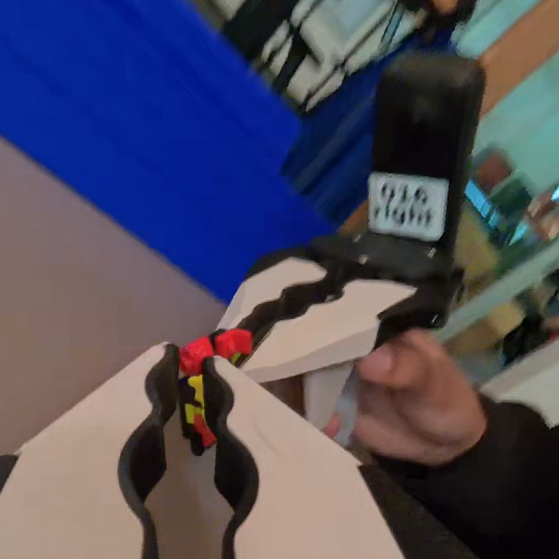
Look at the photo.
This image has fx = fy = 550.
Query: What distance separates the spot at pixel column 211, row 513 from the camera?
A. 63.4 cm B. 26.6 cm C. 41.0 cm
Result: B. 26.6 cm
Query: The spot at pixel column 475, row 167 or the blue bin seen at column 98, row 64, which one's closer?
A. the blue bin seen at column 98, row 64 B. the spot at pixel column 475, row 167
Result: A. the blue bin seen at column 98, row 64
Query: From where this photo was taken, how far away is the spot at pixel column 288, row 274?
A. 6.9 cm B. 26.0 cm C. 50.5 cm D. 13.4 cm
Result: B. 26.0 cm
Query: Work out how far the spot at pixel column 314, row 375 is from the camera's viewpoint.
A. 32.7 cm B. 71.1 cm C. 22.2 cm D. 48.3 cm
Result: C. 22.2 cm
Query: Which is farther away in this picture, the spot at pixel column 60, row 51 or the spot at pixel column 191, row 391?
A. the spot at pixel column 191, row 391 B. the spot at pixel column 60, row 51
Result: B. the spot at pixel column 60, row 51
